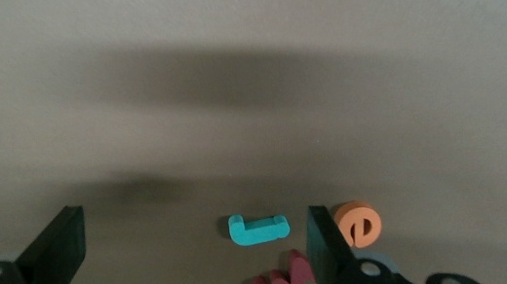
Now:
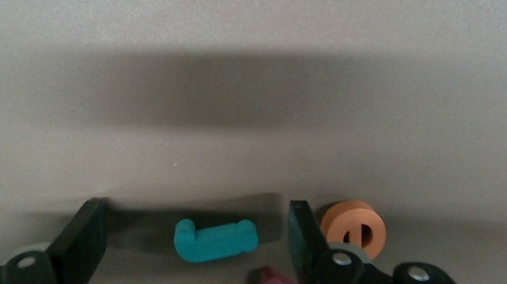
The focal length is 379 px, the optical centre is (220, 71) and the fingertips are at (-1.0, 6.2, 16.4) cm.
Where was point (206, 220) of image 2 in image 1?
[245, 211]
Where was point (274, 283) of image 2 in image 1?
[299, 261]
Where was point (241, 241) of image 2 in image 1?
[277, 231]
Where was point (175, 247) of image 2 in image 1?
[230, 233]
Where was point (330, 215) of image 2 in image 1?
[339, 213]
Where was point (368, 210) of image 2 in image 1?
[369, 208]
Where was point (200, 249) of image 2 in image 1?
[248, 236]
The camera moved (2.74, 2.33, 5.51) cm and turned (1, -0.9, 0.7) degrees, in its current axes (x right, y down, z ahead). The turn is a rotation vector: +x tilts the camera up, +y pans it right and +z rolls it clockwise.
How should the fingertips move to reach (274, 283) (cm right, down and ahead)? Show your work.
Same point in image 1: (299, 261)
Lens distortion: small
Corrected for the turn = (299, 261) rotated by (-1, 0.9, -0.7) degrees = (308, 269)
Shift in x = 308 - 274 = 34 px
Pixels from centre = 308 - 220 = 88 px
Depth = (focal length * move right - pixels from centre * move ahead) / shift = (379 * 2.74 - 88 * 5.51) / 34 = (1038.46 - 484.88) / 34 = 553.58 / 34 = 16.3 cm
Right of the camera = (x - centre x) * depth / focal length = (274 - 220) * 16.3 / 379 = 2.3 cm
Down from the camera = (y - centre y) * depth / focal length = (283 - 71) * 16.3 / 379 = 9.1 cm
Offset = (right, down, depth) - fingertips = (2.3, 9.1, 16.3) - (-1.0, 6.2, 16.4) = (3.3, 2.9, -0.1) cm
Would closing now pinch that exact spot? no
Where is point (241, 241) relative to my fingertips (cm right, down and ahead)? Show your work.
Same point in image 1: (277, 231)
Lens distortion: small
Corrected for the turn = (277, 231) rotated by (-1, 0.9, -0.7) degrees = (286, 239)
Shift in x = 286 - 241 = 45 px
Pixels from centre = 286 - 220 = 66 px
Depth = (focal length * move right - pixels from centre * move ahead) / shift = (379 * 2.74 - 66 * 5.51) / 45 = (1038.46 - 363.66) / 45 = 674.8 / 45 = 15.0 cm
Right of the camera = (x - centre x) * depth / focal length = (241 - 220) * 15.0 / 379 = 0.8 cm
Down from the camera = (y - centre y) * depth / focal length = (241 - 71) * 15.0 / 379 = 6.7 cm
Offset = (right, down, depth) - fingertips = (0.8, 6.7, 15.0) - (-1.0, 6.2, 16.4) = (1.8, 0.5, -1.4) cm
Would closing now pinch that exact spot? yes
